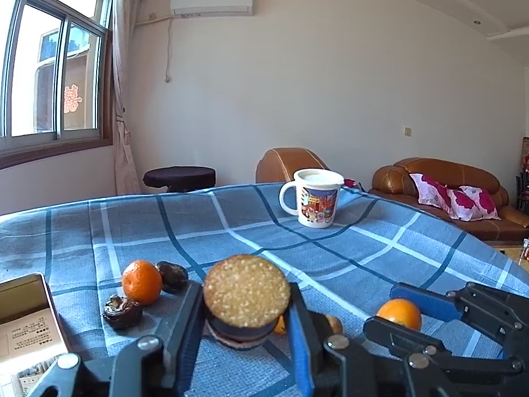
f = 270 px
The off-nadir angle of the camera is 76 degrees.
